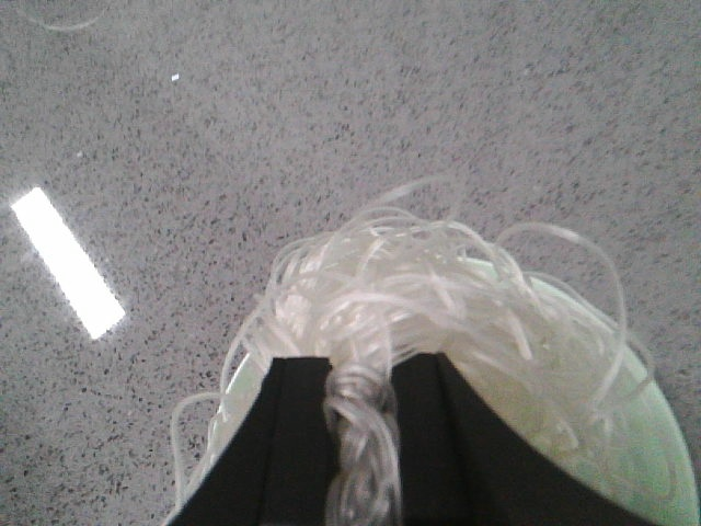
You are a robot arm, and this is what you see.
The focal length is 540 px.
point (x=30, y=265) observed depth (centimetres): 32.7
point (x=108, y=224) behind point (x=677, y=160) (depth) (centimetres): 4.6
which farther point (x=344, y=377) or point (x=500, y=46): point (x=500, y=46)
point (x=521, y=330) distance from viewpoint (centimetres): 16.5
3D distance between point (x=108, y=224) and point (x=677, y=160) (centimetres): 32.6
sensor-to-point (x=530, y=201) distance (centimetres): 29.0
